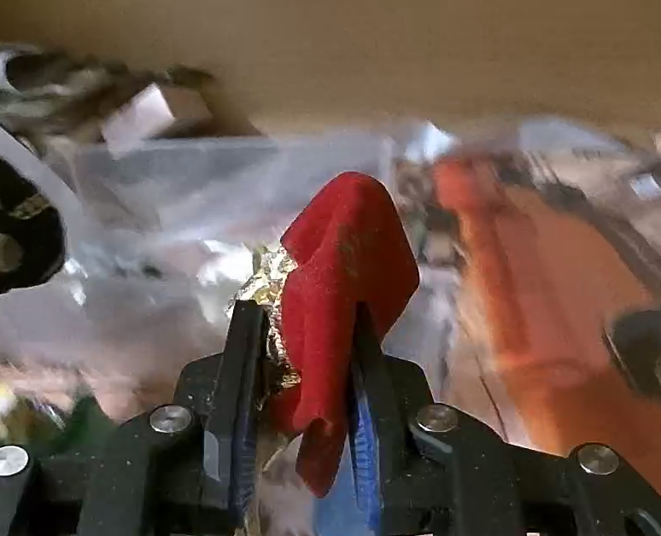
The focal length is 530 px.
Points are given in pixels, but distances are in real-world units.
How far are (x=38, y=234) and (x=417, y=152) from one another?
33.3cm

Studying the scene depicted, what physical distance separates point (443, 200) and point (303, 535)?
0.281 meters

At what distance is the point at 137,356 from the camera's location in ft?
0.858

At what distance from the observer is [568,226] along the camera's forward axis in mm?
347

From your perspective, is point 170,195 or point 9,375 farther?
point 170,195

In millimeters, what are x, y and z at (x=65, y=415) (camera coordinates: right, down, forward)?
(-137, 82, 246)

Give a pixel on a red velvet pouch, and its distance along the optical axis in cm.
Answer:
(342, 276), 11.3 cm

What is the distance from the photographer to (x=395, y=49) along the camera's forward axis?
395mm

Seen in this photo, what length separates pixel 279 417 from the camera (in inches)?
3.91

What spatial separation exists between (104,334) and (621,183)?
16.01 inches

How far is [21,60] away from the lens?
0.360 metres

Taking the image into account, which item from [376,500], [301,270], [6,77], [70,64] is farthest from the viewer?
[70,64]

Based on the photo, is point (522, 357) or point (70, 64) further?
point (70, 64)

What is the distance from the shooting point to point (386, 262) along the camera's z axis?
0.133 m

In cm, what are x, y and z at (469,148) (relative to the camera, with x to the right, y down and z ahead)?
(11.7, -9.7, 42.4)

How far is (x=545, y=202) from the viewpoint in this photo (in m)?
0.390

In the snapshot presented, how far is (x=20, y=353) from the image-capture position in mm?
287

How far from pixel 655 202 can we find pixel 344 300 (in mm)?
361
